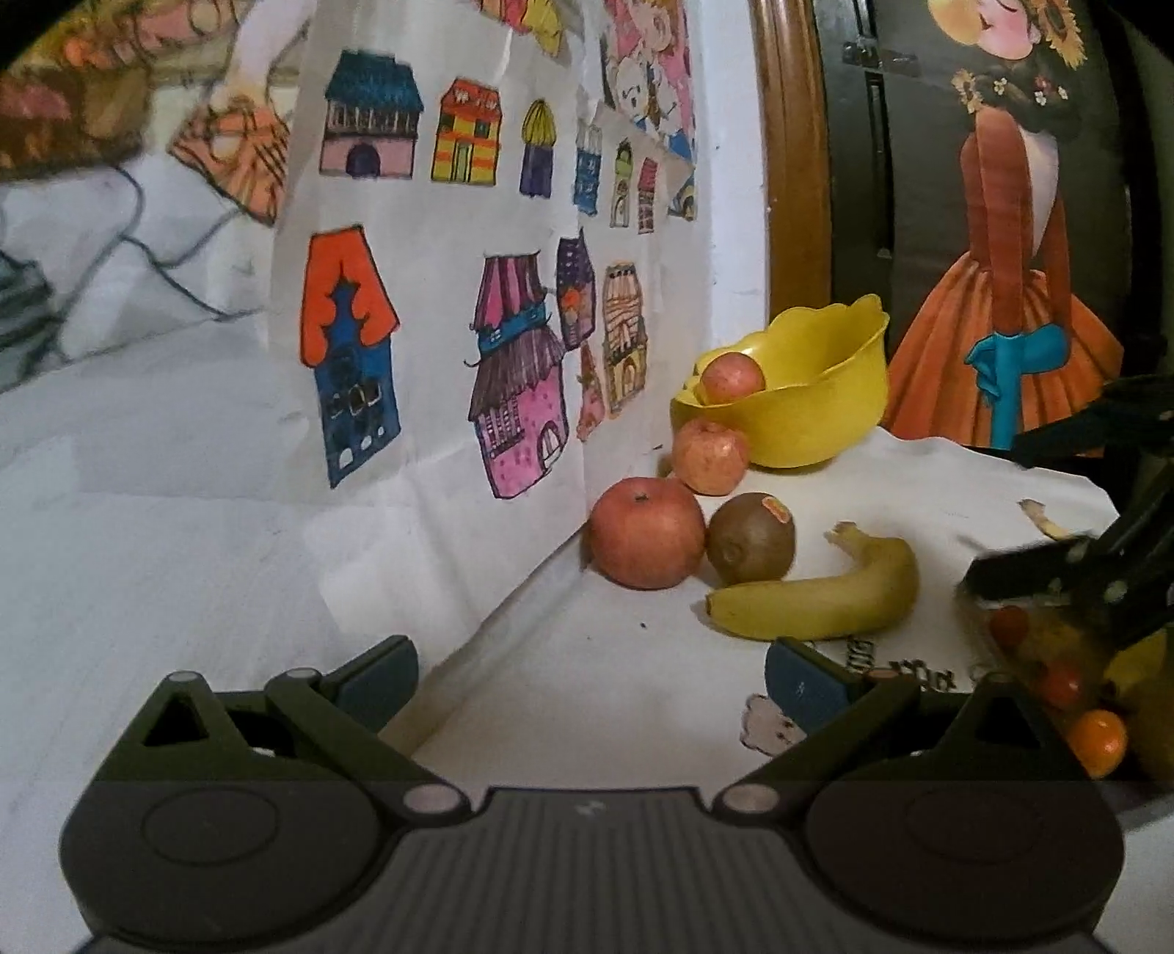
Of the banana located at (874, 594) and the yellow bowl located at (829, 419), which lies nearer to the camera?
Pretty sure it's the banana.
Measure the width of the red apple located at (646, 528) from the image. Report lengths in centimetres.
My estimate is 6.6 centimetres.
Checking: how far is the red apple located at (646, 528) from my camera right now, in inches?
11.6 inches or so.
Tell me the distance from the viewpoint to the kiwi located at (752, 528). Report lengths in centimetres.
Roughly 28.9 centimetres.
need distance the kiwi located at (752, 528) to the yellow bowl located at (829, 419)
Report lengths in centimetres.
~18.5 centimetres
